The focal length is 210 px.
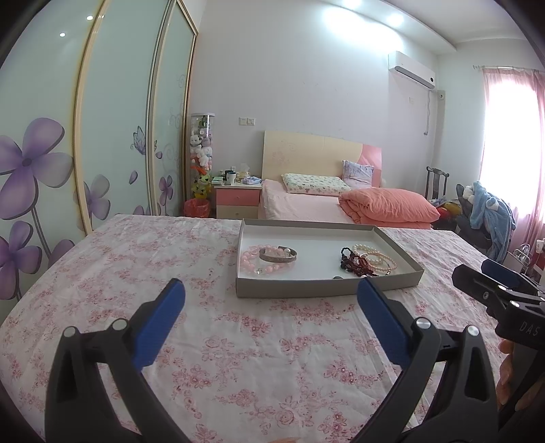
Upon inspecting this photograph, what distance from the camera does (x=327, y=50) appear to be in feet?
5.89

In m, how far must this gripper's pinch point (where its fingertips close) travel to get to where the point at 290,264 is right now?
0.24

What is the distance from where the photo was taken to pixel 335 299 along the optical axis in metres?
0.28

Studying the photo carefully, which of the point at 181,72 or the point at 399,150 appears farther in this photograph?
the point at 399,150

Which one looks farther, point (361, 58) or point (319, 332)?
point (361, 58)

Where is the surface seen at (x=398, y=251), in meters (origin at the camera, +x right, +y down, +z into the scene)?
(0.267, 0.061, 0.381)

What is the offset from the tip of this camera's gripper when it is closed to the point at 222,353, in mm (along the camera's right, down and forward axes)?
(-52, 106, 57)

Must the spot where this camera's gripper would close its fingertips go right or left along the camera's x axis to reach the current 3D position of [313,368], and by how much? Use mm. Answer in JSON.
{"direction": "right", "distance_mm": 44}

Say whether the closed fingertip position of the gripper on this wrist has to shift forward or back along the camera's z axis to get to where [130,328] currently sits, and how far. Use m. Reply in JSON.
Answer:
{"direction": "back", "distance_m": 0.071}

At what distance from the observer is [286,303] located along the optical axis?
273 millimetres

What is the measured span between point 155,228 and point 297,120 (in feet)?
6.98

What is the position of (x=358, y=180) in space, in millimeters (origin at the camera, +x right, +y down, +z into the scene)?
(996, -478, 2227)

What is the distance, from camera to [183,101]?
71.79 inches

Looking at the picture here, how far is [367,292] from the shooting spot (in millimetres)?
96

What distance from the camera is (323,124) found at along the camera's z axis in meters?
2.17

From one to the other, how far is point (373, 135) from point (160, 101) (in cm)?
237.8

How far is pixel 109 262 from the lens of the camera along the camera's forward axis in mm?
293

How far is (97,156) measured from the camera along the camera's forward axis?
2.372 ft

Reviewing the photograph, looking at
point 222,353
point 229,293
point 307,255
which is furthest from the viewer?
point 307,255

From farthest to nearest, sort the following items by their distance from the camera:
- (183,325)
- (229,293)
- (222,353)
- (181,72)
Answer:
(181,72)
(229,293)
(183,325)
(222,353)

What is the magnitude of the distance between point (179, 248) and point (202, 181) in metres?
1.82

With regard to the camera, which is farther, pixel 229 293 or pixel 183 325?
pixel 229 293

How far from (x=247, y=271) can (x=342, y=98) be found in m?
2.48

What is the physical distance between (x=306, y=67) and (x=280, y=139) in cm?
95.3

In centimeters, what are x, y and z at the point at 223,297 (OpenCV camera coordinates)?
(-6.6, 10.3, 27.2)

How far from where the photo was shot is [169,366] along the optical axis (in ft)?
0.52

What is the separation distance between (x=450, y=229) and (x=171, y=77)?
3.24m
